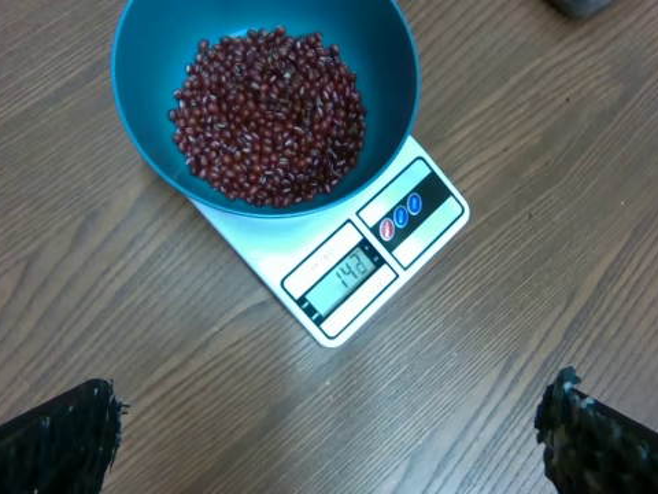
offset from gripper axis to the blue bowl @ (387,55): right: 3.2 cm / up: 5.8 cm
the white scale @ (406,244) left-right offset from the fingertips: right: 5.1 cm
TCP advance needed to reach the white scale @ (406,244): 22.2 cm
the blue bowl @ (387,55) forward offset from the gripper tips along the gripper's pointing direction: 23.3 cm
